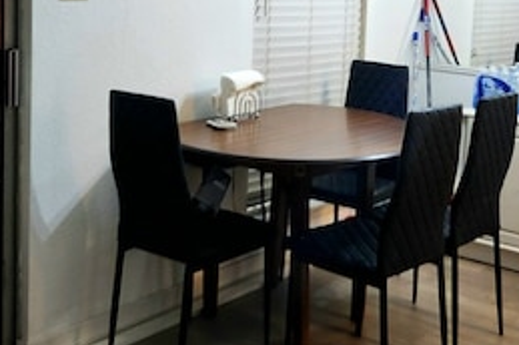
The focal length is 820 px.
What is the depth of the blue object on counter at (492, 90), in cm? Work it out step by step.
Opposite edges: (473, 95), (517, 95)
True size ≈ 22.0 cm
Apparent size = 517 - 473 = 44 px
Depth = focal length · true size / apparent size = 820 · 22.0 / 44 = 410.0 cm
